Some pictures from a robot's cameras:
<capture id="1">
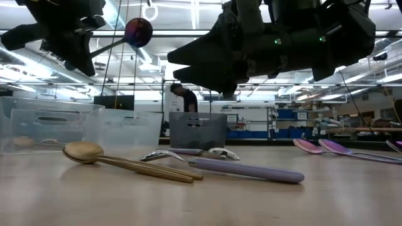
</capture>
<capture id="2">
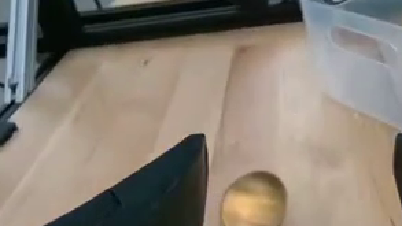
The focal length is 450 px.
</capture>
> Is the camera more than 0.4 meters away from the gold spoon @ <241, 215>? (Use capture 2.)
No
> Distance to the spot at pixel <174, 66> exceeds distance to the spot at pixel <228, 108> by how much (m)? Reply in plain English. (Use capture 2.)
With the spot at pixel <228, 108> set to zero depth, the spot at pixel <174, 66> sits at 0.082 meters.
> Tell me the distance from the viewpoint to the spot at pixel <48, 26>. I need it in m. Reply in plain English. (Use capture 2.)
The depth of the spot at pixel <48, 26> is 0.516 meters.
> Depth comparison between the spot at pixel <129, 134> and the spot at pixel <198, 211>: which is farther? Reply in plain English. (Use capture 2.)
Of the spot at pixel <129, 134> and the spot at pixel <198, 211>, the more remote from the camera is the spot at pixel <129, 134>.
